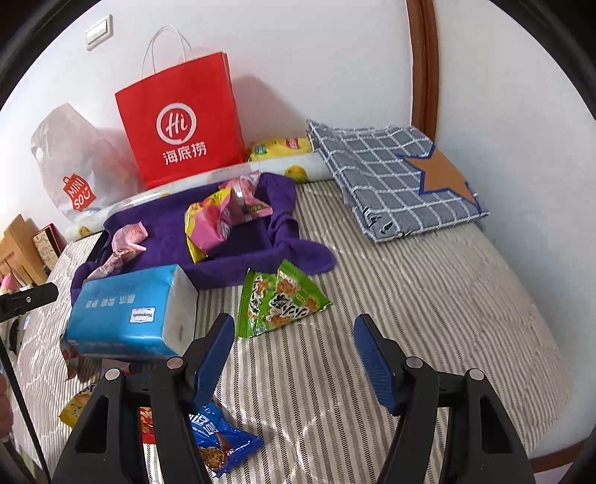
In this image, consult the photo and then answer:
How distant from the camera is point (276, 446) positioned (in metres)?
0.134

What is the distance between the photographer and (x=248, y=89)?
0.410 meters

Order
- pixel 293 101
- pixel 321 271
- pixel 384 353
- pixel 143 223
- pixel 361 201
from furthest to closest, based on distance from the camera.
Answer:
pixel 293 101 → pixel 143 223 → pixel 361 201 → pixel 321 271 → pixel 384 353

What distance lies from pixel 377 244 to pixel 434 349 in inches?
5.94

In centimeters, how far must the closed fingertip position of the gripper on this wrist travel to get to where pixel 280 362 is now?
8.2

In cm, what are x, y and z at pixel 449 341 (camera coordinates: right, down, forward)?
(15.3, 8.1, 17.7)

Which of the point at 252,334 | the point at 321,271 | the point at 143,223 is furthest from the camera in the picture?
the point at 143,223

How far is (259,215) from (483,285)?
31.9 cm

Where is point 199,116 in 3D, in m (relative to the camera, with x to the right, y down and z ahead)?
(-0.170, -0.258, 0.331)

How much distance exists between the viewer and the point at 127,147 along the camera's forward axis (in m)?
0.398

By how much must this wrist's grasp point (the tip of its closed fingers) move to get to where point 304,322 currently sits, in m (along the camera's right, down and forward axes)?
(0.009, 0.025, 0.086)

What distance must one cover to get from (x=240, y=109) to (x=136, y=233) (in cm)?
35.6

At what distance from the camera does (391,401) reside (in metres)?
0.062

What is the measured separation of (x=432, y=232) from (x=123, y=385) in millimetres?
365

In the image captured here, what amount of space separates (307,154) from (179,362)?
41.3 centimetres

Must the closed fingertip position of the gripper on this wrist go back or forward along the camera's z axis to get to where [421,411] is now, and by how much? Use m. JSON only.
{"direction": "back", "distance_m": 0.080}

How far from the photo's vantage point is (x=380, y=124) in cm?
50.0

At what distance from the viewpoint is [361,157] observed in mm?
378

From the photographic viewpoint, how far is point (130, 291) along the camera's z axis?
177 mm

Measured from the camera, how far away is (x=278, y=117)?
46.6 cm

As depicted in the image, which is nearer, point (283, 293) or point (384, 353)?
point (384, 353)

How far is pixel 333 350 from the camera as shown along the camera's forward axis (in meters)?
0.192

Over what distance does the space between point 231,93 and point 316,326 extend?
1.334 feet

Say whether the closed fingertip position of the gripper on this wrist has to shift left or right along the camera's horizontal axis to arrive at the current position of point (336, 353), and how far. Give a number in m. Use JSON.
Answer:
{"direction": "right", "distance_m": 0.037}

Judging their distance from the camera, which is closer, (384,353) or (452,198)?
(384,353)

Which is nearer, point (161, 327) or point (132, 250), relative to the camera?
point (161, 327)

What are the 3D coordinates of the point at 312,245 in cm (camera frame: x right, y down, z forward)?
(2.1, -1.5, 25.7)
